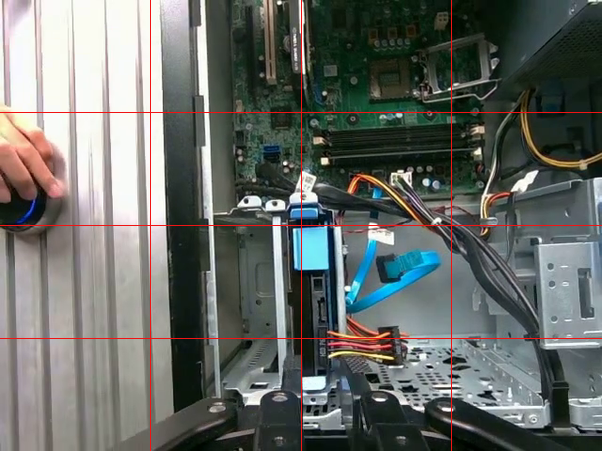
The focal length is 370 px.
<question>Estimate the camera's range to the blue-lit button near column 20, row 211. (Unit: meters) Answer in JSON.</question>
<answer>{"estimate_m": 0.385}</answer>
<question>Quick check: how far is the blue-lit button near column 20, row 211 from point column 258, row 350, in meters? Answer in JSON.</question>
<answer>{"estimate_m": 0.287}</answer>
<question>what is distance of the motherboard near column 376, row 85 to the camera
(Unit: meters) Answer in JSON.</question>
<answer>{"estimate_m": 0.370}</answer>
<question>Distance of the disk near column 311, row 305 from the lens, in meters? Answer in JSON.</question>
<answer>{"estimate_m": 0.235}</answer>
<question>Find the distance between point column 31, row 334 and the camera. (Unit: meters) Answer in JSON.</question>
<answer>{"estimate_m": 0.413}</answer>
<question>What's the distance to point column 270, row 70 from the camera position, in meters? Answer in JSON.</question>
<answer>{"estimate_m": 0.368}</answer>
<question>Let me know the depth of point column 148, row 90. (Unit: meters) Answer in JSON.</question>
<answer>{"estimate_m": 0.413}</answer>
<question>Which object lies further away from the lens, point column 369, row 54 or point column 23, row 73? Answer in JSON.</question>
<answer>{"estimate": "point column 23, row 73"}</answer>
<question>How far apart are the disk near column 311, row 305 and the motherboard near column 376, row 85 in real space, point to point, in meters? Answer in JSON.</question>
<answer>{"estimate_m": 0.244}</answer>
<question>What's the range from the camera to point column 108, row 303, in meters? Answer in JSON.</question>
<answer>{"estimate_m": 0.407}</answer>
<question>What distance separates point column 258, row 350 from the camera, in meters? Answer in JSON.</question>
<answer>{"estimate_m": 0.357}</answer>
